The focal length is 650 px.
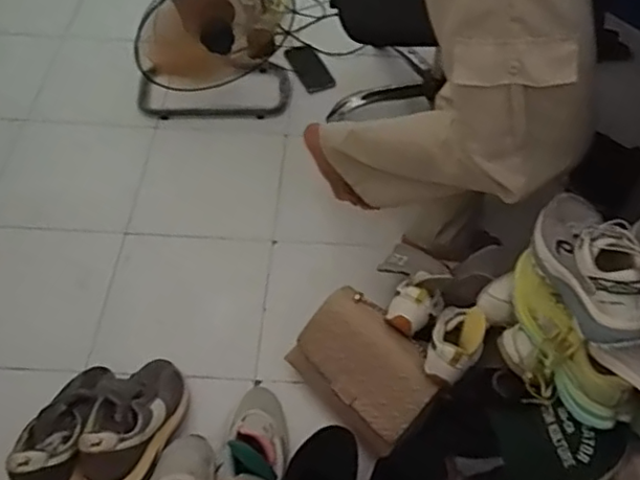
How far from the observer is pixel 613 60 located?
1.669 metres

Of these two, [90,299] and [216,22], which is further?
[216,22]

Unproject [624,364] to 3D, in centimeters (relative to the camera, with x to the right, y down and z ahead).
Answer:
(37.6, 15.4, 78.5)

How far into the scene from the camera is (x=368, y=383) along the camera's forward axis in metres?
1.028

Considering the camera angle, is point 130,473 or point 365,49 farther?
point 365,49

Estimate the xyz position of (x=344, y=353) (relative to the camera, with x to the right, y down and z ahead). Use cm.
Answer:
(3.9, 18.3, 104.7)

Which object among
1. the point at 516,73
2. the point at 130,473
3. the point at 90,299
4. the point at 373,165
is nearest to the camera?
the point at 516,73

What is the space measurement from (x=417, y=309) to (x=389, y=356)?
0.292 ft

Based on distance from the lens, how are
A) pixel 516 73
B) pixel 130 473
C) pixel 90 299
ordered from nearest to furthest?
1. pixel 516 73
2. pixel 130 473
3. pixel 90 299

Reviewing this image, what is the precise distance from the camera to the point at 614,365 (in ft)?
2.588

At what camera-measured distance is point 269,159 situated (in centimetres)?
146.8

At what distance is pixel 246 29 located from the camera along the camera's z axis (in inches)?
63.95

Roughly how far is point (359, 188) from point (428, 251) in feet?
0.652

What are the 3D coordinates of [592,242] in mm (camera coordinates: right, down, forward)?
(342, 3, 795)

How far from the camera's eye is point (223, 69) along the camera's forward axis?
153.0 centimetres

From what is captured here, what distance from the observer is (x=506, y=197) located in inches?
37.00

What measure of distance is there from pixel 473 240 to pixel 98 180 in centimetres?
81.0

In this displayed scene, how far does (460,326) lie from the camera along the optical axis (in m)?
0.970

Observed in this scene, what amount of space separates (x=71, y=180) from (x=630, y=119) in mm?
1406

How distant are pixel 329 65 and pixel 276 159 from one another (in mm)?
332

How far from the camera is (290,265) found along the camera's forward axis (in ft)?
4.352

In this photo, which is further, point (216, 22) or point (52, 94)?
point (52, 94)

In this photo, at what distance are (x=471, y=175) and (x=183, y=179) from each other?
0.700 meters
